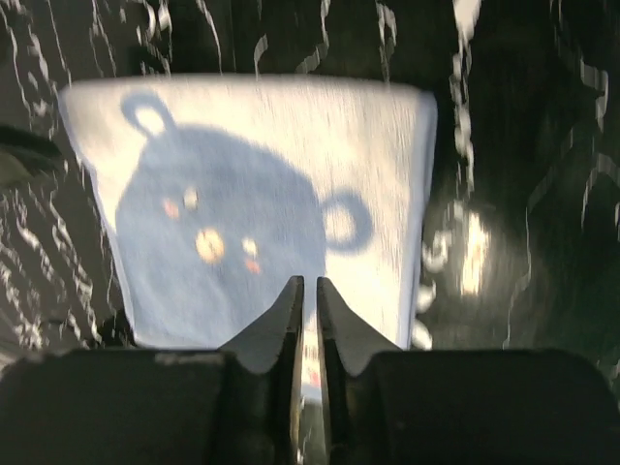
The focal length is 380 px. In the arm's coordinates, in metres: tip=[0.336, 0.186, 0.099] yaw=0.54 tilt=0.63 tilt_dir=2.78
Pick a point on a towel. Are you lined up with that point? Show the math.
Towel: at (237, 184)
Spot straight below the gripper: (372, 218)
Error right in the picture ≈ -0.092 m
Error up in the picture ≈ 0.011 m
Picture right, in the arm's axes = (cos(yaw), sin(yaw)) = (cos(0.54), sin(0.54)) = (0.858, 0.514)
Picture up, in the arm's axes = (-sin(yaw), cos(yaw)) = (-0.514, 0.858)
Move = error right · picture right + error up · picture up = -0.092 · (0.858, 0.514) + 0.011 · (-0.514, 0.858) = (-0.085, -0.038) m
Target = tip + move = (0.336, 0.186) + (-0.085, -0.038) = (0.251, 0.148) m
Distance to move = √((-0.085)² + (-0.038)²) = 0.093 m
Lined up (within 0.02 m)? 0.093 ≥ 0.02, so no
